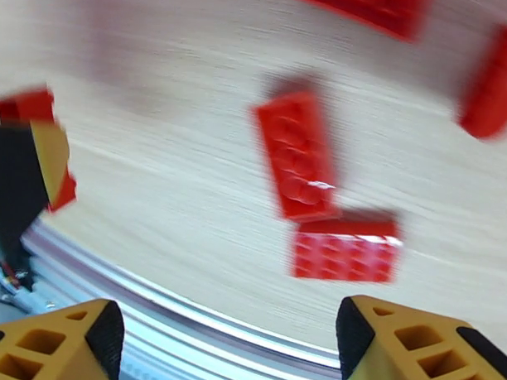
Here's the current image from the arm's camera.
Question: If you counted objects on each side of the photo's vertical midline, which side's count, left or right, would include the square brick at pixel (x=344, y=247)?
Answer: Right.

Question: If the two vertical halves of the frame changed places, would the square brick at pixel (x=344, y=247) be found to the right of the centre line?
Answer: No.

